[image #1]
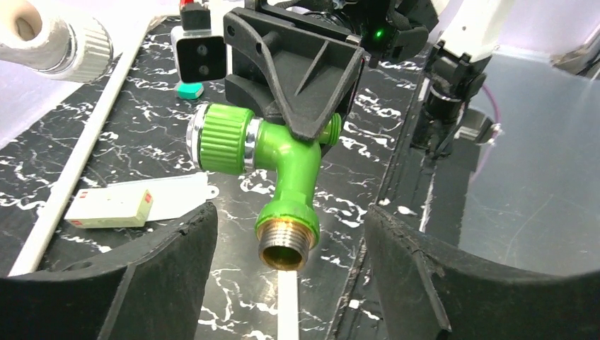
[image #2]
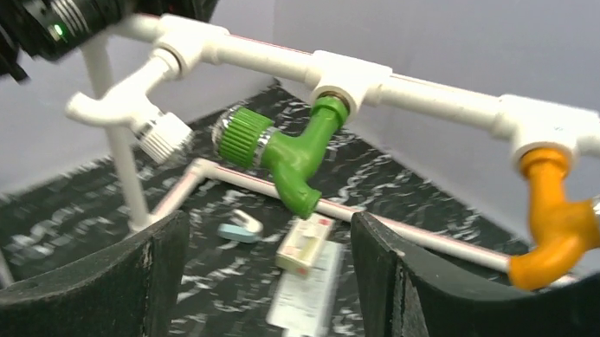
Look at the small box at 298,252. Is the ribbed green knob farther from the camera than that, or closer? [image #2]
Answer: Closer
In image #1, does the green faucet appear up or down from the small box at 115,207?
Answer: Up
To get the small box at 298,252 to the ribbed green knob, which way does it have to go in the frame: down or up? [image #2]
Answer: Up
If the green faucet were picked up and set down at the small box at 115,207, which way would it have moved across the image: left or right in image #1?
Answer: Left
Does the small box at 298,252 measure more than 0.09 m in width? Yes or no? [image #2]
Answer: No
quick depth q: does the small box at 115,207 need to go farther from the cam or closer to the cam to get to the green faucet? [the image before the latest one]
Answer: Closer
